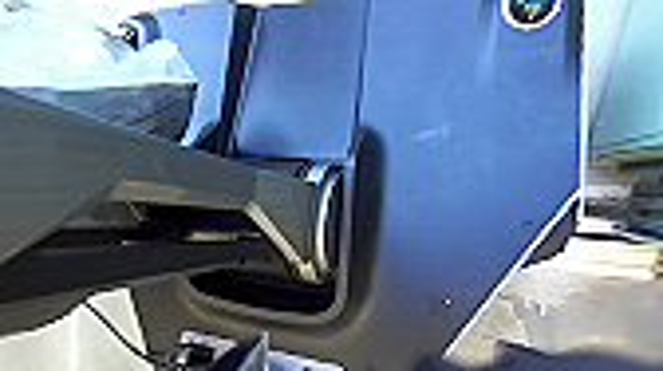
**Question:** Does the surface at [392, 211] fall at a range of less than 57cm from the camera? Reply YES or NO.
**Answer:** YES.

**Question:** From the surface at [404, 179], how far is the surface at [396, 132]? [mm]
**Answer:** 55mm.

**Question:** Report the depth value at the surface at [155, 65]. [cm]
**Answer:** 33.0cm.

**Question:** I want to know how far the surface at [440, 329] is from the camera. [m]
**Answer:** 0.370m.

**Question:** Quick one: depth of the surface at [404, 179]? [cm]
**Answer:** 39.3cm.

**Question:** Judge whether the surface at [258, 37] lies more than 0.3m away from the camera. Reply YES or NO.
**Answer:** YES.

